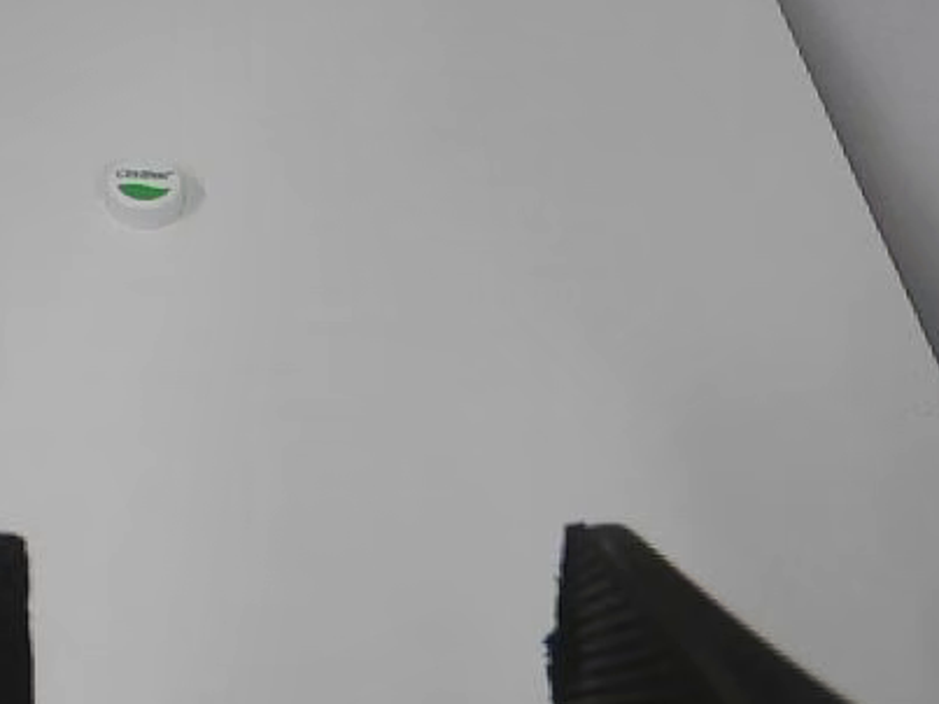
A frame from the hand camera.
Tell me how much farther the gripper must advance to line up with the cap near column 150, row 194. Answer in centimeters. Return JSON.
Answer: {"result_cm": 35.7}
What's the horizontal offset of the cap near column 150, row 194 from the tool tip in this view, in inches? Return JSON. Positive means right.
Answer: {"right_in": -2.2}
